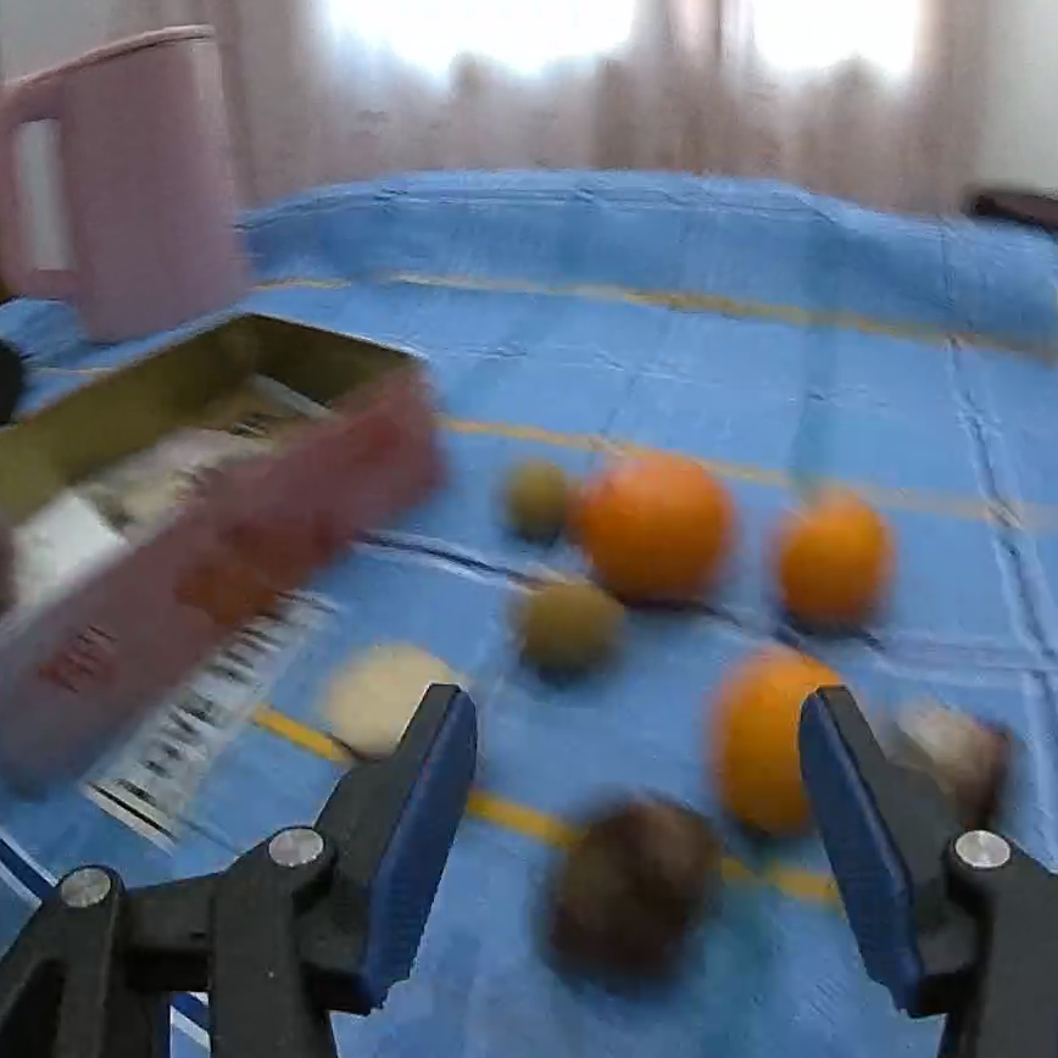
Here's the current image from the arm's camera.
### Does the small yellow fruit at pixel (566, 623) measure more than 5 cm in width?
1. No 2. Yes
1. No

### Pick the dark wrinkled fruit at pixel (634, 886) as your reference: is the pink jug to the left or to the right in the frame?
1. right 2. left
2. left

### From the camera's view, does the small yellow fruit at pixel (566, 623) sit to the right or to the left of the pink jug?
1. right 2. left
1. right

### Toward the pink jug, does the small yellow fruit at pixel (566, 623) need to move up or down in the image?
1. up 2. down
1. up

### Would getting the small yellow fruit at pixel (566, 623) to the dark wrinkled fruit at pixel (634, 886) involve moving it closer to the camera or farther from the camera?
1. closer 2. farther
1. closer

